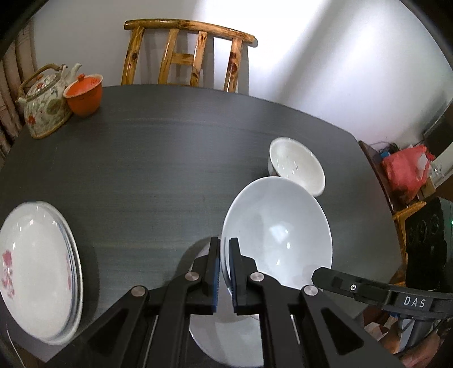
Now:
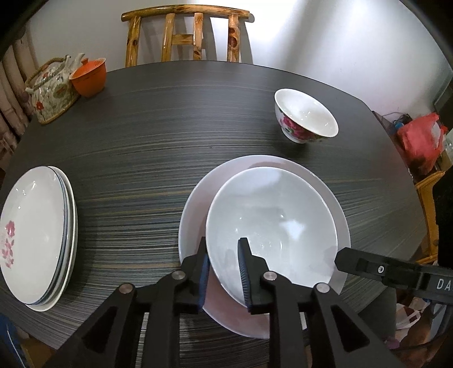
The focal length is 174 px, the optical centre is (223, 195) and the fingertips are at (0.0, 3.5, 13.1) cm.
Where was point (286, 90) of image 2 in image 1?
[281, 141]
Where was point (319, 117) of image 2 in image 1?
[309, 171]
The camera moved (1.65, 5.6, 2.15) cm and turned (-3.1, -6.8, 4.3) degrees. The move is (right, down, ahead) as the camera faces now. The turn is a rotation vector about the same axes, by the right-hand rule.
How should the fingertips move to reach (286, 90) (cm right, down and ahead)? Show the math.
In image 1: (281, 141)
Lens distortion: too large to triangulate
Estimated depth ≈ 22.8 cm
Right of the camera ≈ 10.1 cm
Down from the camera ≈ -16.7 cm
Offset = (right, down, depth) − fingertips = (10.1, -16.7, 22.8) − (0.0, 3.5, 13.1) = (10.1, -20.2, 9.7) cm
Between the fingers? no
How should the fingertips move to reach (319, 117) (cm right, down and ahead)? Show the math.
In image 1: (309, 171)
Lens distortion: too large to triangulate
Estimated depth ≈ 24.6 cm
Right of the camera ≈ 16.6 cm
Down from the camera ≈ -13.4 cm
Offset = (right, down, depth) − fingertips = (16.6, -13.4, 24.6) − (0.0, 3.5, 13.1) = (16.6, -16.9, 11.5) cm
Between the fingers? no
